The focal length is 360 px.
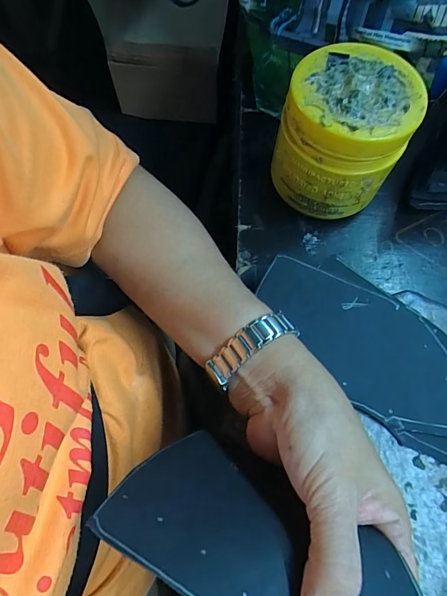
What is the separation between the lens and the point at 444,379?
24.8 cm

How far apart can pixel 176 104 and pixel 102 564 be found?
611 mm

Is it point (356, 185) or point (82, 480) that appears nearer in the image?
point (82, 480)

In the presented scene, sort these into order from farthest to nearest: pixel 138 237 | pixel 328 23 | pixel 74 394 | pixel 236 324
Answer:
pixel 328 23
pixel 138 237
pixel 236 324
pixel 74 394

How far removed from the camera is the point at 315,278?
0.267 m

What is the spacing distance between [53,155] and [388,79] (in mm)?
216

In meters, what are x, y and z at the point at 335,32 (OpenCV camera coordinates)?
(0.088, -0.209, 0.287)

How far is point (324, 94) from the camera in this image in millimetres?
237

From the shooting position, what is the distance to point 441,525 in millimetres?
230

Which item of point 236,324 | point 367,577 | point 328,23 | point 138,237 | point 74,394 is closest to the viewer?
point 367,577

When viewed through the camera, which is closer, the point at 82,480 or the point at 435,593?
the point at 82,480

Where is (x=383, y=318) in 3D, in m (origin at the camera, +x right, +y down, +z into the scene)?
(0.114, 0.015, 0.259)

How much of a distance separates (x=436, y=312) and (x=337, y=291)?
0.079 metres

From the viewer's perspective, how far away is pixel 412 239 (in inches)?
12.39

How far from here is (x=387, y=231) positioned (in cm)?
31.6

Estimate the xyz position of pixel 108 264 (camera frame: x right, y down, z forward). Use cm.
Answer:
(-8.4, -2.5, 26.7)

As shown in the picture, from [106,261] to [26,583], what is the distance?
0.187m

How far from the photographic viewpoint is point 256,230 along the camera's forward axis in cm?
31.9

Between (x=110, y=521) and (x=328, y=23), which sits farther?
(x=328, y=23)

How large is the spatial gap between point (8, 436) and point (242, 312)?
131mm

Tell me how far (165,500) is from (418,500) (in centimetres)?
16.6

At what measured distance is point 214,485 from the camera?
190 mm

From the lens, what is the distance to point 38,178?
18.7 cm
